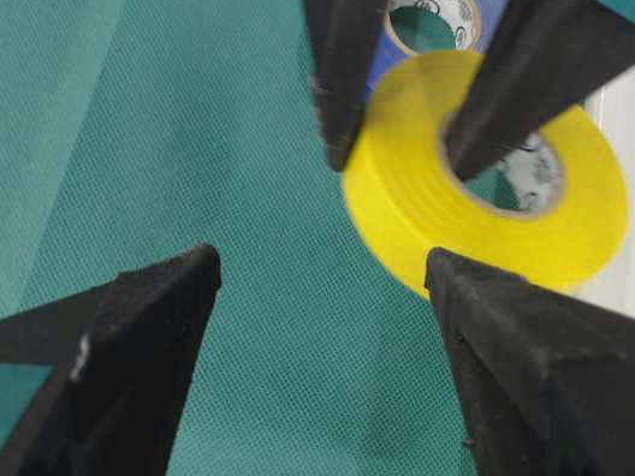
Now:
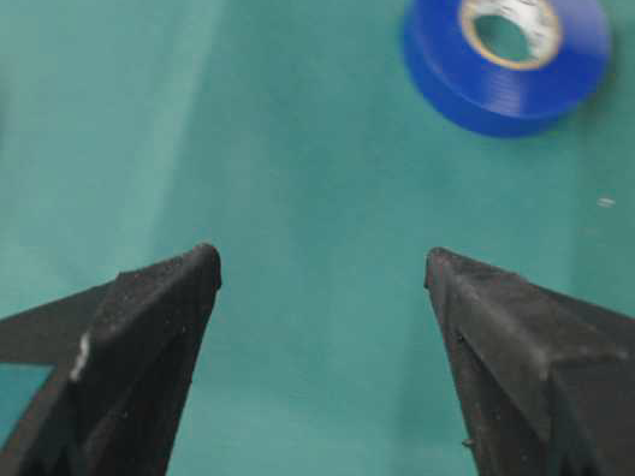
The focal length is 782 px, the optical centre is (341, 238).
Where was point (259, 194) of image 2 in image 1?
[164, 196]
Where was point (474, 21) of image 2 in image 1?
[394, 11]
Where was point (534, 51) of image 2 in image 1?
[458, 45]
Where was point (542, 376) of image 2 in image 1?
on the gripper
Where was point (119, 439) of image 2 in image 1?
on the gripper
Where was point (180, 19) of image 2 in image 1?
[81, 8]
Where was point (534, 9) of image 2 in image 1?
[457, 1]
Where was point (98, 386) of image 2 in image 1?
on the gripper
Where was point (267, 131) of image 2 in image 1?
[174, 129]
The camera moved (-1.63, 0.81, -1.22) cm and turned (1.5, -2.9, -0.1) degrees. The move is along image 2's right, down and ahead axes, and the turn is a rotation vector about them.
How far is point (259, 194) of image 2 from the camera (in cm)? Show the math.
In image 1: (164, 196)
Lens distortion: small
Without the rotation = (164, 196) rotated by (-1.5, 2.9, 0.1) degrees = (205, 217)
Shift in x = 205 − 259 = -54 px
Pixels from centre = 205 − 341 = -136 px
Depth = (focal length × move right − pixels from centre × move ahead) / shift = (782 × (-1.63) − (-136) × (-1.22)) / (-54) = (-1274.66 − 165.92) / (-54) = -1440.58 / (-54) = 26.7 cm
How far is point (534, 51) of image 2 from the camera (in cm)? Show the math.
In image 1: (458, 45)
Lens distortion: small
Without the rotation = (458, 45) rotated by (-1.5, 2.9, 0.1) degrees = (498, 65)
Shift in x = 498 − 534 = -36 px
Pixels from centre = 498 − 341 = 157 px
Depth = (focal length × move right − pixels from centre × move ahead) / shift = (782 × (-1.63) − 157 × (-1.22)) / (-36) = (-1274.66 − (-191.54)) / (-36) = -1083.12 / (-36) = 30.1 cm
